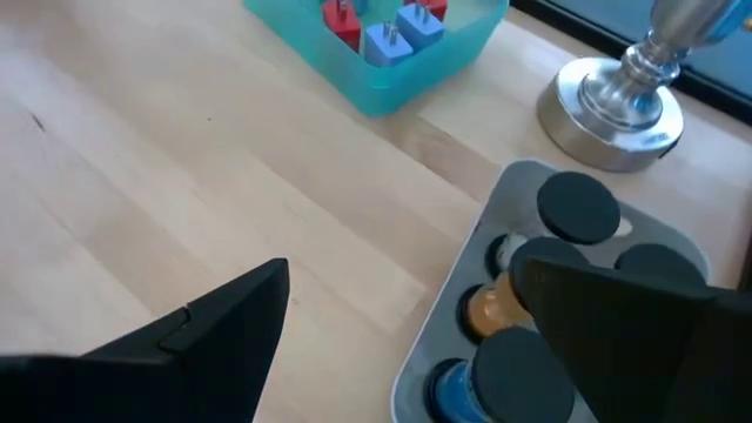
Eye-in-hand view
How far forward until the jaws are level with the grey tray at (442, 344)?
12.7cm.

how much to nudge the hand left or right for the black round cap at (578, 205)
10.8cm right.

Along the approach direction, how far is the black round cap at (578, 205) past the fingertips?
11.3cm.

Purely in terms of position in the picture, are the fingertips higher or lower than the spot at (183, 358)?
Higher.

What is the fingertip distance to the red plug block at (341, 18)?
31.8cm.

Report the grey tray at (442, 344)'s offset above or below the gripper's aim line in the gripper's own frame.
13.1cm down.

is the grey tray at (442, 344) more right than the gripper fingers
Yes.

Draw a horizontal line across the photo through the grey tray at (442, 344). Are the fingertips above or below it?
Above.

